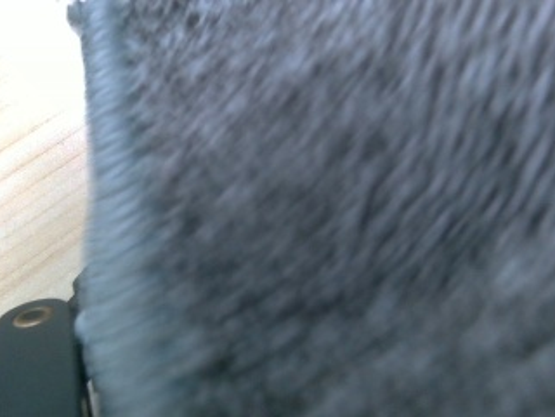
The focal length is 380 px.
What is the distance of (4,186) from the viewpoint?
0.119 meters

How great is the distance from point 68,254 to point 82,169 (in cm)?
3.0

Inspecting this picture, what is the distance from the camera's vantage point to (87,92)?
0.128 m

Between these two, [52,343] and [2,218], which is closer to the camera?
[52,343]

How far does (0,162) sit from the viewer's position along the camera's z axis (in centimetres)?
12.4

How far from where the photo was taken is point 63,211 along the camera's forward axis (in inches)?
4.55

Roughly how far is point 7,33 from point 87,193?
103 mm

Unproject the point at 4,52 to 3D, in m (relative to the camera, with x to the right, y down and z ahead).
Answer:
(-0.113, -0.064, 0.152)

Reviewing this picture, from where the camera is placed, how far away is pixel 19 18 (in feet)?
0.538

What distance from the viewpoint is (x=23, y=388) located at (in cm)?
4.7

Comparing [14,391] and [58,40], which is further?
[58,40]

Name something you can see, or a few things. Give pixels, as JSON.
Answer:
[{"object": "cloth", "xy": [352, 209]}]

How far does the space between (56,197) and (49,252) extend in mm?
19

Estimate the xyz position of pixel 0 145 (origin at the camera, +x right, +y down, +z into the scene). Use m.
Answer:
(-0.096, -0.022, 0.128)

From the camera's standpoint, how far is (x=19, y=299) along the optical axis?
0.331 ft

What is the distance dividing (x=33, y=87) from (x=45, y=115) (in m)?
0.017

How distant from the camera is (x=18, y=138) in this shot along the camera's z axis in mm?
130

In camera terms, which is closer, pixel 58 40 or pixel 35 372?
pixel 35 372
